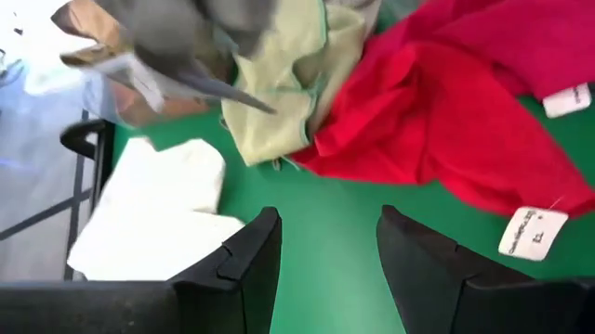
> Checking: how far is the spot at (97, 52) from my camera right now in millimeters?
324 millimetres
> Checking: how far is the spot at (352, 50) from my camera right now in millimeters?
352 millimetres
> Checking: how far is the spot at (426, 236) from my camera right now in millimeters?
80 millimetres
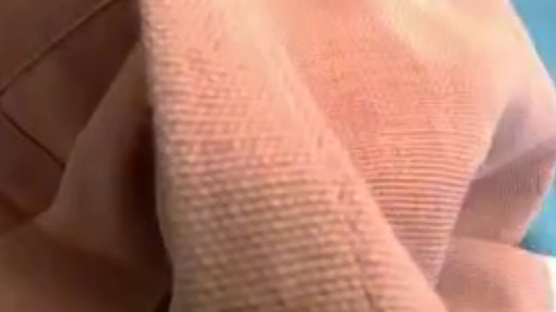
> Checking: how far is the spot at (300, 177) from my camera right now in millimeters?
72 millimetres
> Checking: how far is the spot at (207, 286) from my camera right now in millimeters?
68 millimetres
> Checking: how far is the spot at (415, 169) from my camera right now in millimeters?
90 millimetres
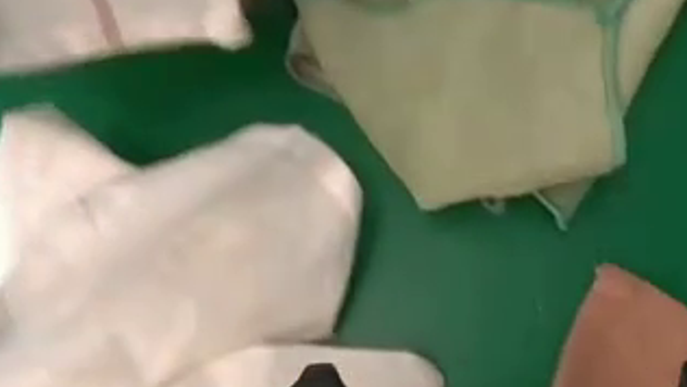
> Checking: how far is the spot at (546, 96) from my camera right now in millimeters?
302 millimetres
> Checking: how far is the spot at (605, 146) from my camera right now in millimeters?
290 millimetres
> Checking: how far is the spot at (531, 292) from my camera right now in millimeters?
315 millimetres
